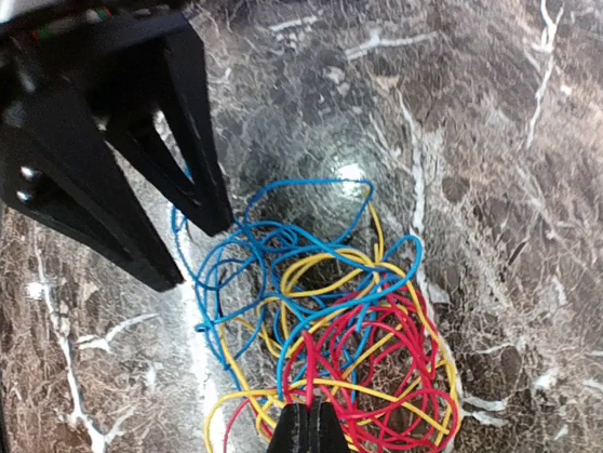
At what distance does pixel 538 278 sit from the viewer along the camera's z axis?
0.164m

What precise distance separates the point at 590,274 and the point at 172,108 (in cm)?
21.7

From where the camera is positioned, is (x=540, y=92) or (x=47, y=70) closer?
(x=47, y=70)

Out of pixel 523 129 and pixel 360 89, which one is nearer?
pixel 523 129

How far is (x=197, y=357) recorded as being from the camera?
19.3cm

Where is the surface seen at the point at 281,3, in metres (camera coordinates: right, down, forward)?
(-0.017, -0.188, 0.275)

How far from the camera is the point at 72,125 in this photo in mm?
87

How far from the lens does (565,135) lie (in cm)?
18.4

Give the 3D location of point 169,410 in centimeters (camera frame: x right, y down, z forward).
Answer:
(-7.6, 10.5, 18.5)

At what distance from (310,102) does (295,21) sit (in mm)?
88

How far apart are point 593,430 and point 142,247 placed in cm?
22.6

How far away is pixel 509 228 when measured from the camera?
0.176 m

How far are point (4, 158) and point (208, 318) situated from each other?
135 mm

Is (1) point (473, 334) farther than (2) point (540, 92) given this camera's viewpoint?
No

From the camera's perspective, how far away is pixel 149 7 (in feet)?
0.387

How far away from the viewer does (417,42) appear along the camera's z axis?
0.755 feet

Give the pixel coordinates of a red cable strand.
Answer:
(309, 370)

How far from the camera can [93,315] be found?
0.713 feet
